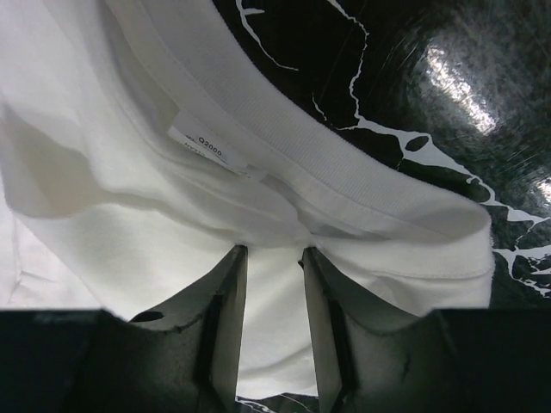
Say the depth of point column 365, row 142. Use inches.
4.5 inches

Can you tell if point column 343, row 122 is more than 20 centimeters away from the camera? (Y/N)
N

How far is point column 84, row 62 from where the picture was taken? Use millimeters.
106 millimeters

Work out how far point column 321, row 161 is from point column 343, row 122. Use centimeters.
1.5 centimeters

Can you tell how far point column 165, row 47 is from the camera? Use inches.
4.0 inches

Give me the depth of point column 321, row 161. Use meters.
0.118 meters

